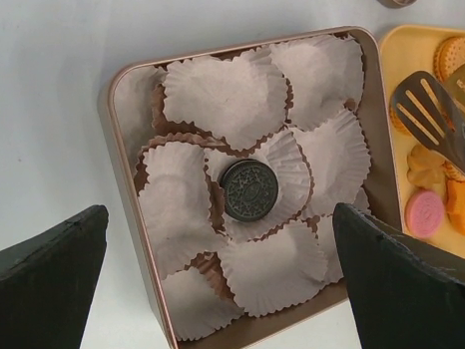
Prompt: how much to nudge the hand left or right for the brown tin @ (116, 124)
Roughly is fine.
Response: Left 5 centimetres.

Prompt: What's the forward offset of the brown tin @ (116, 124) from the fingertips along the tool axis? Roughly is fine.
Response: Around 6 centimetres.

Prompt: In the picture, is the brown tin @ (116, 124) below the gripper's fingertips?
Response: No.

